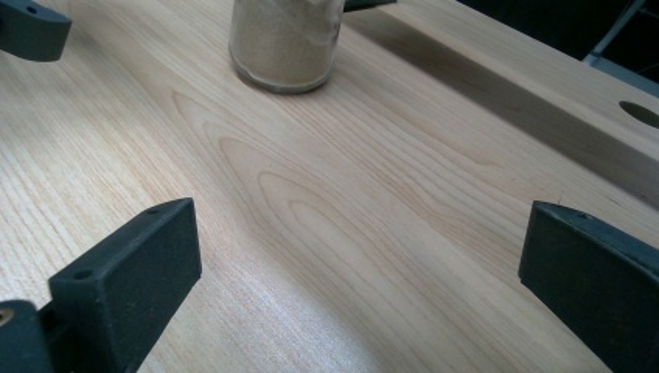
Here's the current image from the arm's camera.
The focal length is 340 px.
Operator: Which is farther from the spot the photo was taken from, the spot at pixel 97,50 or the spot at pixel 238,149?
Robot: the spot at pixel 97,50
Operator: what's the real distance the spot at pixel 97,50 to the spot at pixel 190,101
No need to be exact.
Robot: approx. 10cm
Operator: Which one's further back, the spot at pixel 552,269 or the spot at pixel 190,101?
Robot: the spot at pixel 190,101
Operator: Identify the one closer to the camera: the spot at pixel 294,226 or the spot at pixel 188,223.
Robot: the spot at pixel 188,223
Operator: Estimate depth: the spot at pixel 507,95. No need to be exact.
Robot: approx. 36cm
